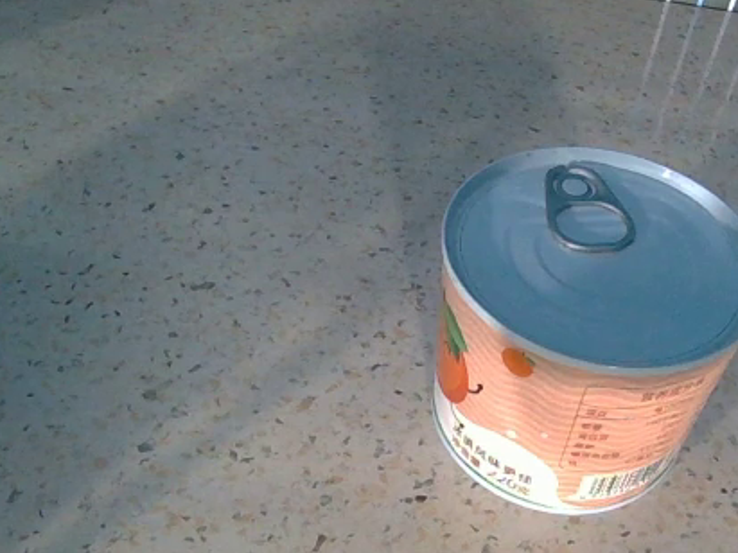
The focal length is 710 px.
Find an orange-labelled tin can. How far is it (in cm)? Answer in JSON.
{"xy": [598, 329], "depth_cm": 14.7}
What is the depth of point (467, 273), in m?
0.154
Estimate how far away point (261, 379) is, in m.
0.204
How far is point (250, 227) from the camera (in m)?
0.247
